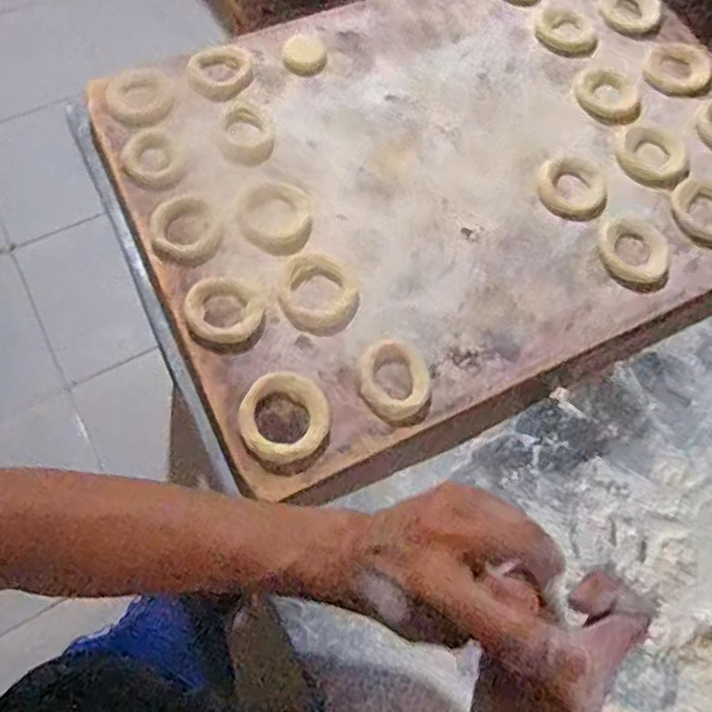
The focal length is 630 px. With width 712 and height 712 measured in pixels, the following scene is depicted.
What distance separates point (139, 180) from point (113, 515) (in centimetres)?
31.6

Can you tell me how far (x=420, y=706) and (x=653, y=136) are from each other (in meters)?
0.539

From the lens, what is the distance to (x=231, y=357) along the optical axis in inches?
19.61

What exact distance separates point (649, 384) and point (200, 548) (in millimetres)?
405

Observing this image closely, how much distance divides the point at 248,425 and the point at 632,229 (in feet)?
1.278

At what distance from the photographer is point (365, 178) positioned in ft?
1.872

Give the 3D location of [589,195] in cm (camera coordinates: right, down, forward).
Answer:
(21.7, -15.1, 58.8)

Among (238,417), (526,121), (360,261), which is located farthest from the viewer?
(526,121)

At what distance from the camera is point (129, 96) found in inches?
22.39

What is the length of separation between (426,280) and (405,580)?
288mm

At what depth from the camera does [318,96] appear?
0.593 metres

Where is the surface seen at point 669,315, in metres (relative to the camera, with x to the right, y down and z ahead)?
(0.275, -0.038, 0.570)

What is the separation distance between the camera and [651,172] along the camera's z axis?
60.3cm

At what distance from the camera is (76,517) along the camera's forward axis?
33.5cm

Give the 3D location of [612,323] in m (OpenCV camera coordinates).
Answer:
(0.219, -0.031, 0.553)

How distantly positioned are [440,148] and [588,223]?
6.02 inches

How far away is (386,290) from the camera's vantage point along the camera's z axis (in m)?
0.534

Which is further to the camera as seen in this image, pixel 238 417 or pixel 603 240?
pixel 603 240

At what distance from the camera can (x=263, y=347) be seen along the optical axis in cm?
50.4

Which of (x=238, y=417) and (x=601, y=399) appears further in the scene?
(x=601, y=399)

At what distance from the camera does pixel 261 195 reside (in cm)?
53.8

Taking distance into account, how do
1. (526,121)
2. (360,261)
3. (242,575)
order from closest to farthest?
(242,575)
(360,261)
(526,121)
